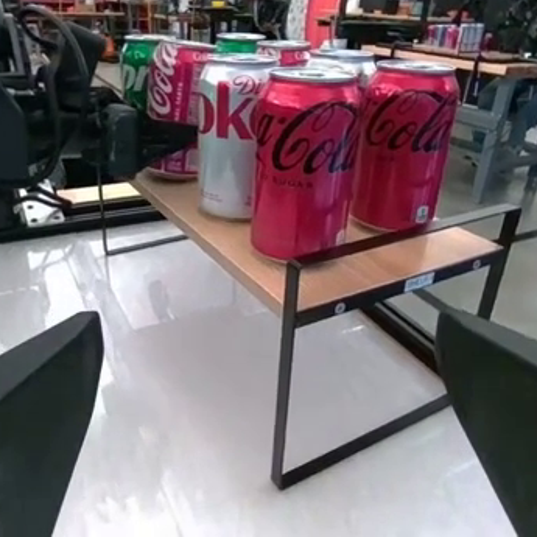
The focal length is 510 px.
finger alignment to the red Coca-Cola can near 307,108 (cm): right: 3.7; up: 3.5
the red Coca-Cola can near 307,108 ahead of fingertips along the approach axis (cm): 20.6
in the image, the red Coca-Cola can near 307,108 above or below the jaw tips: above
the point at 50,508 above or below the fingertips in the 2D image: below
